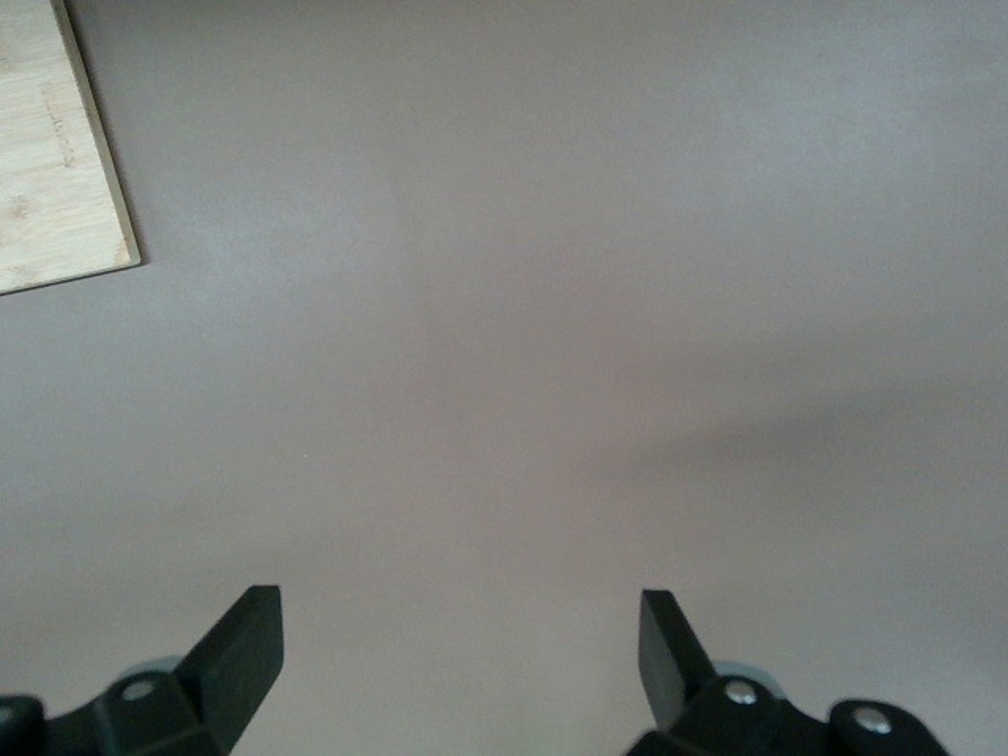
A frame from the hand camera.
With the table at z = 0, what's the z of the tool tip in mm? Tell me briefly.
The drop is 405 millimeters.
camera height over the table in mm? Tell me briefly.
The camera is at 556 millimeters.
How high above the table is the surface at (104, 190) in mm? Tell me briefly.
Its height is 16 millimeters.
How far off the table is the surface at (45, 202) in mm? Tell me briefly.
It's 17 millimeters up.
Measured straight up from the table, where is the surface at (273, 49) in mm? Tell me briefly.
It's 0 millimeters up.
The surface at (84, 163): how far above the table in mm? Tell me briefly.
It's 16 millimeters up.
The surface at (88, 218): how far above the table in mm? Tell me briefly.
Its height is 16 millimeters.
